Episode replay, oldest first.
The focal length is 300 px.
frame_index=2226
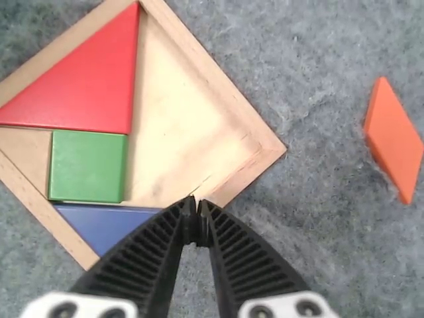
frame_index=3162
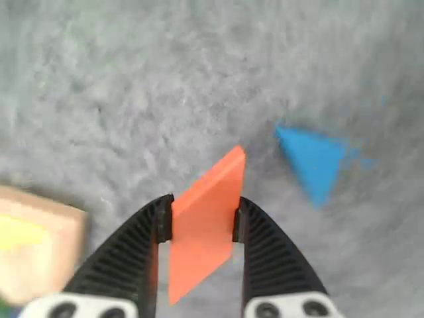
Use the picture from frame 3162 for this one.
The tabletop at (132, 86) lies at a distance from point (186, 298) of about 133 mm.
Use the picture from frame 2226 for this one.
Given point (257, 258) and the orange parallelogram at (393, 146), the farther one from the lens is the orange parallelogram at (393, 146).
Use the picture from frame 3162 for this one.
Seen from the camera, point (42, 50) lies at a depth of 126 mm.
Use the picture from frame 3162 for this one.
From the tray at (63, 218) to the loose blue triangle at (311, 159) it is 131 mm.
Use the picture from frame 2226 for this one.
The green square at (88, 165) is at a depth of 156 mm.
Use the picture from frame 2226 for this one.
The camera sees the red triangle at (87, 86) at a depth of 158 mm.
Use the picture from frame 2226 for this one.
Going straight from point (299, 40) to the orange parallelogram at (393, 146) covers 82 mm.
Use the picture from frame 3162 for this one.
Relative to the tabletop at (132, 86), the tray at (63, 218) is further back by 28 mm.
